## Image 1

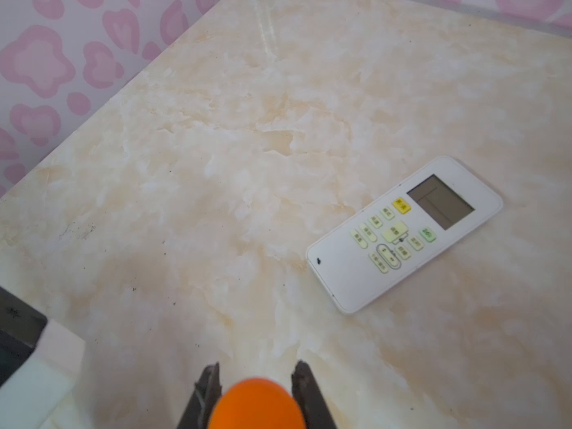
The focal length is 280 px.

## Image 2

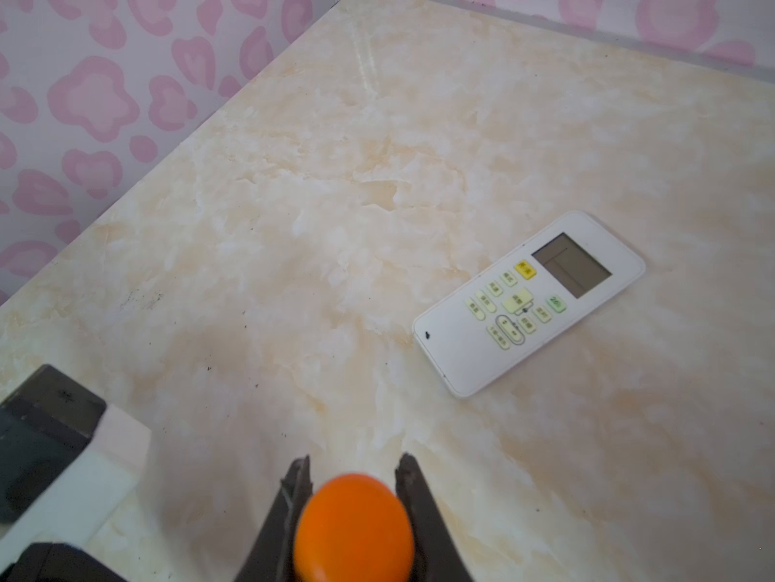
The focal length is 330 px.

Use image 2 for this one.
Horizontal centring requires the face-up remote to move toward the left.
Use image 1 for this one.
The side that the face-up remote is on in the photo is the right.
